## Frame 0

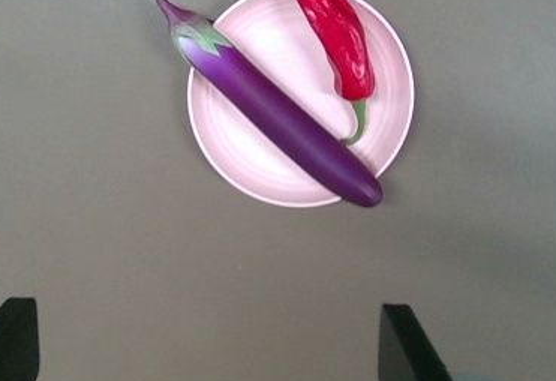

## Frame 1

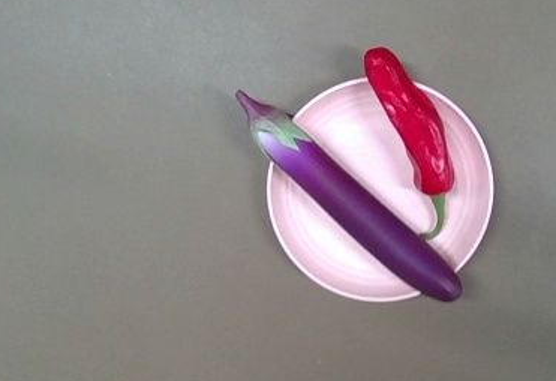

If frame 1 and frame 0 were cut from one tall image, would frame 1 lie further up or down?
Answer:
up
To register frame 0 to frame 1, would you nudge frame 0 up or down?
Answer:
down
